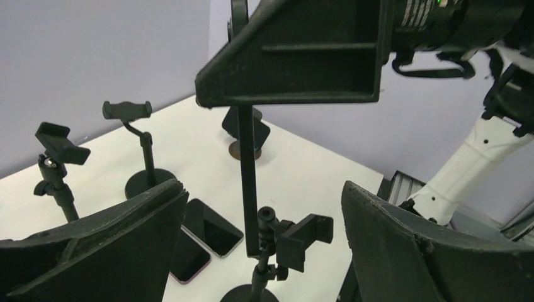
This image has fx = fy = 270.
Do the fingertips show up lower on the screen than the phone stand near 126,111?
yes
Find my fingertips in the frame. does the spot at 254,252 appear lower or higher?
lower
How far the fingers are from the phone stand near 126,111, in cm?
42.5
